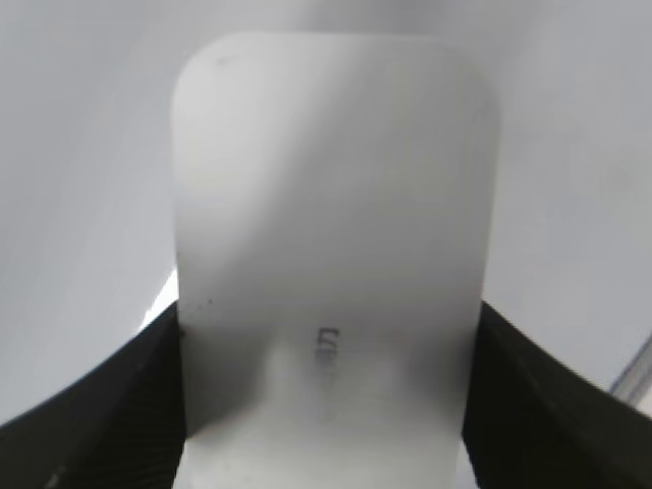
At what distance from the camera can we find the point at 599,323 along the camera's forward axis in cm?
27.9

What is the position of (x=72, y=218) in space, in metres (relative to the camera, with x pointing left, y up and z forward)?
(0.128, 0.004, 0.251)

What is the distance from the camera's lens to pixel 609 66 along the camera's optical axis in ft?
0.852

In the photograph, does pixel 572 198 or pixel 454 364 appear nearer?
pixel 454 364

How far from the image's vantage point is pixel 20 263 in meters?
0.253

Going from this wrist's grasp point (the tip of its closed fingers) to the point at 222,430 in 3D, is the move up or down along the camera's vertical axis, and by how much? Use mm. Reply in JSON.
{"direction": "down", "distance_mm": 19}

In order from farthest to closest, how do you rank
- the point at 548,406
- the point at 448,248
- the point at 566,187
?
1. the point at 566,187
2. the point at 448,248
3. the point at 548,406

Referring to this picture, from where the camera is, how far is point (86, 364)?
263 mm

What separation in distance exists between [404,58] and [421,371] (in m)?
0.062

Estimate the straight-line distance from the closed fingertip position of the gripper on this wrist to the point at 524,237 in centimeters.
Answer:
18.3

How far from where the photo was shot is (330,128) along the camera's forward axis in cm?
9.2

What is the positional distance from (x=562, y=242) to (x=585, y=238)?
12mm

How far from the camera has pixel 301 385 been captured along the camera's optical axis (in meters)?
0.103

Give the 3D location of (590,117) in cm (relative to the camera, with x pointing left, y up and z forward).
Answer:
(-13.6, 5.6, 26.2)

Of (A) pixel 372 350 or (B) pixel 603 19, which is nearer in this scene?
(A) pixel 372 350

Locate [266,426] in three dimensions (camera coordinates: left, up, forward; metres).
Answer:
(0.013, -0.043, 0.107)

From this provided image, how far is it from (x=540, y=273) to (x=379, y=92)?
21.6 centimetres

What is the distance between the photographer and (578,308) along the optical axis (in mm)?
277

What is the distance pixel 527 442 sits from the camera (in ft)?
0.259

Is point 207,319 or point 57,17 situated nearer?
point 207,319

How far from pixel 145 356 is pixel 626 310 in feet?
0.898

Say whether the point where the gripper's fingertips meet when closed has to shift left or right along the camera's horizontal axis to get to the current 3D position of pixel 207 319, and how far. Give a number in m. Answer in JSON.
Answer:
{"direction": "left", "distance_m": 0.023}

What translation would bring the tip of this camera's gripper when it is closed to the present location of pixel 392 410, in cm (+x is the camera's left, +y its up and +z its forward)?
(-1.5, -1.3, -1.5)

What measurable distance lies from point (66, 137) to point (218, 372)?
7.52 inches

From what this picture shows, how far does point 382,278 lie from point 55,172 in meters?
0.212

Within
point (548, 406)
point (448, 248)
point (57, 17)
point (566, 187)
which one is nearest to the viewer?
point (548, 406)

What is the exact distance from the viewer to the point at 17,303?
25.6 centimetres
